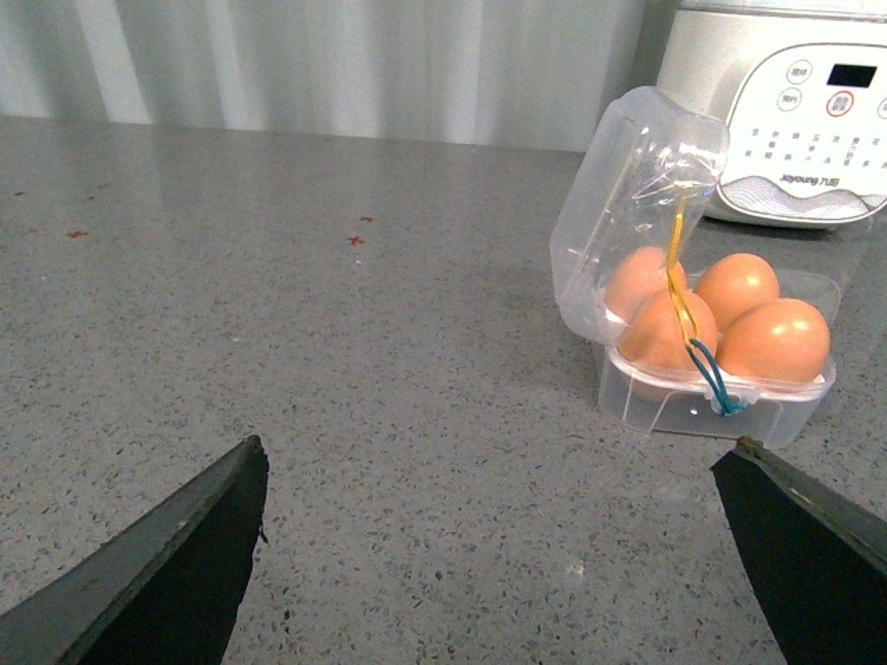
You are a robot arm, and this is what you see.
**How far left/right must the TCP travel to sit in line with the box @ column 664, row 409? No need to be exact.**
4 inches to the right

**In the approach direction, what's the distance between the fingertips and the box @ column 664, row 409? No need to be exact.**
5 inches

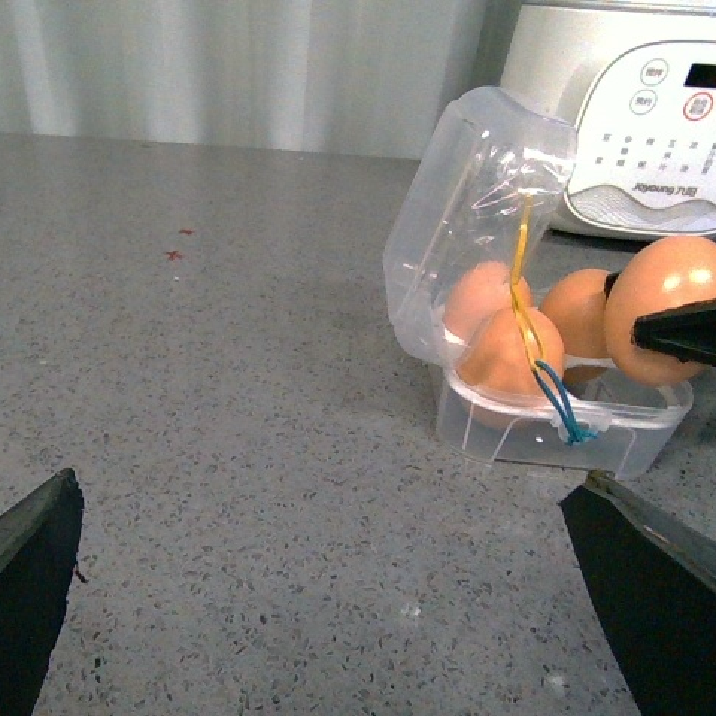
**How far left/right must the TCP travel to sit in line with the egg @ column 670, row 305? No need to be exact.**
6 inches to the right

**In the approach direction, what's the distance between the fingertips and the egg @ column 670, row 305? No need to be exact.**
5 inches

